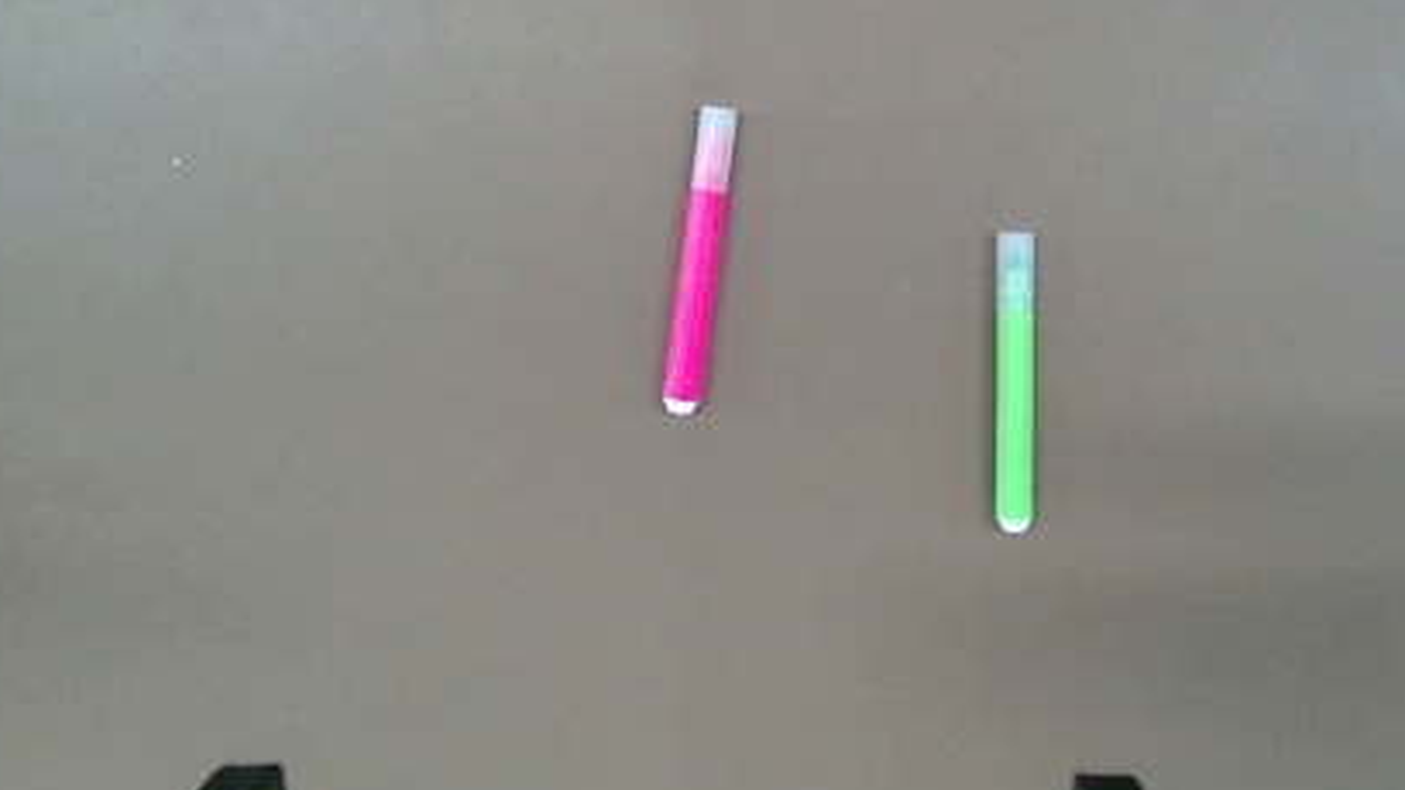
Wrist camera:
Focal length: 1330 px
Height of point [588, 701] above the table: 0.0 centimetres.
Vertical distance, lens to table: 57.8 centimetres.
